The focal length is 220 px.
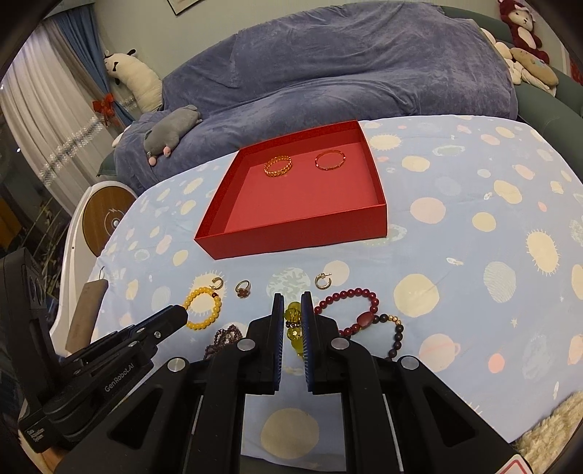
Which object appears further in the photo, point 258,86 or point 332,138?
point 258,86

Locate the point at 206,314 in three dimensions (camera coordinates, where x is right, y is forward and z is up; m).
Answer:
(-0.110, 0.264, -0.088)

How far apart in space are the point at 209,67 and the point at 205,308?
162.4 centimetres

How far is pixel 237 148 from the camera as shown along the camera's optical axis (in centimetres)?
93.6

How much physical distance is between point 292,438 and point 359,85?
1079mm

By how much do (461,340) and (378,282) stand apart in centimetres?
10.5

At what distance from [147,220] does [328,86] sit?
0.897 meters

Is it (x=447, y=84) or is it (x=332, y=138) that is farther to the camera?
(x=447, y=84)

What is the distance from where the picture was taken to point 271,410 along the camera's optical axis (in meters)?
0.169

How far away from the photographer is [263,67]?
1005 mm

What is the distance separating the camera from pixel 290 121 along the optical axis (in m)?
0.834

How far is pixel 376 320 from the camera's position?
19.2 cm

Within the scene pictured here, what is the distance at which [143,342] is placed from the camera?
0.352 ft

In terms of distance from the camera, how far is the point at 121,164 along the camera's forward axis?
1028mm

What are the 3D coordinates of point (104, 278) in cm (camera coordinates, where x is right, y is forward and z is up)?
(-47.7, 41.9, -8.3)

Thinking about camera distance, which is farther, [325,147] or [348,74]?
[348,74]

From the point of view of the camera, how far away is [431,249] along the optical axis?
0.703 feet

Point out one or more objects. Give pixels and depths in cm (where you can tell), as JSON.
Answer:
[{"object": "red box", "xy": [292, 233], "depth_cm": 25.6}, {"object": "orange chain bracelet", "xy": [278, 166]}, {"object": "dark red bead bracelet", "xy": [350, 306]}, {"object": "light blue planet-print cloth", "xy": [474, 219], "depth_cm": 21.2}, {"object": "yellow glass-bead bracelet", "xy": [293, 321]}, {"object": "thin red bangle", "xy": [330, 160]}]
